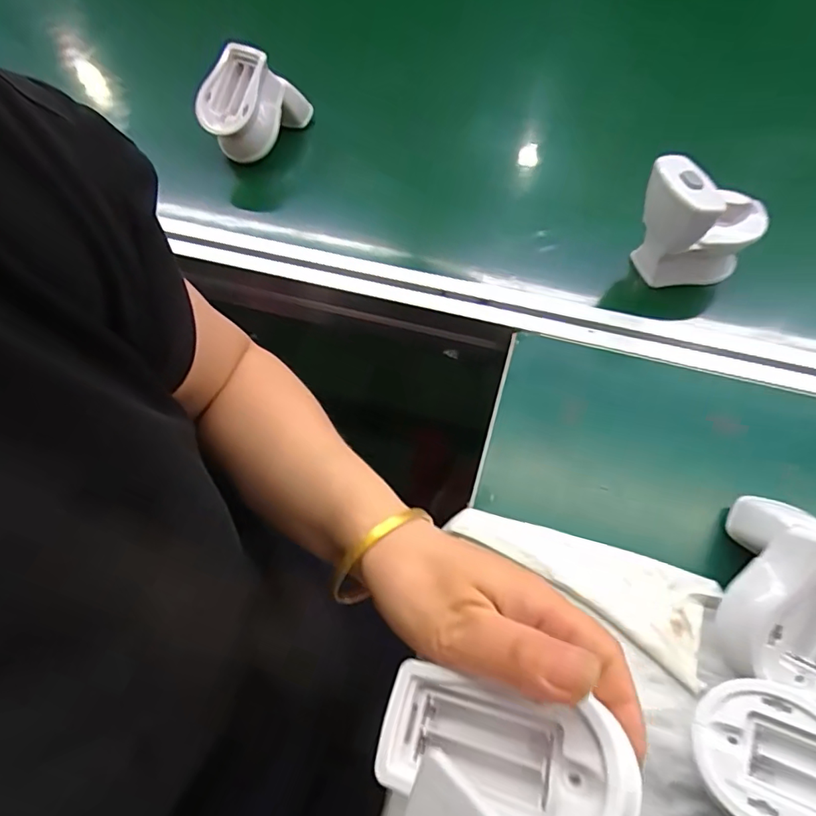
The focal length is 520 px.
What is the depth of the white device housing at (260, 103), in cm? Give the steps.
Opposite edges: (227, 43), (305, 128)
Real size ≈ 11.8 cm
Apparent size = √((305 - 227)² + (128 - 43)²) = 115 px
Depth = focal length · real size / apparent size = 520 · 11.8 / 115 = 53.4 cm
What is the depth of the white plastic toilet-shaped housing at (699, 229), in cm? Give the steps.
Opposite edges: (642, 219), (769, 219)
Real size ≈ 10.4 cm
Apparent size = 769 - 642 = 127 px
Depth = focal length · real size / apparent size = 520 · 10.4 / 127 = 42.6 cm
